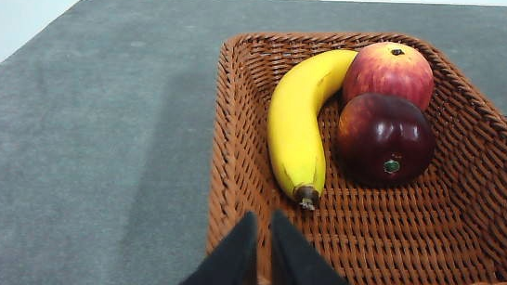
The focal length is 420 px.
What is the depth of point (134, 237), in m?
0.26
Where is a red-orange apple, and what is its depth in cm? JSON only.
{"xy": [389, 71], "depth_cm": 31.7}
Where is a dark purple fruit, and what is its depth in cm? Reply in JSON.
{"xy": [384, 136], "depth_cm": 26.9}
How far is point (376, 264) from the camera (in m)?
0.24
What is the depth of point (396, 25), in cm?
62.1
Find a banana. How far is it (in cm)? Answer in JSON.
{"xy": [299, 126], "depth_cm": 29.2}
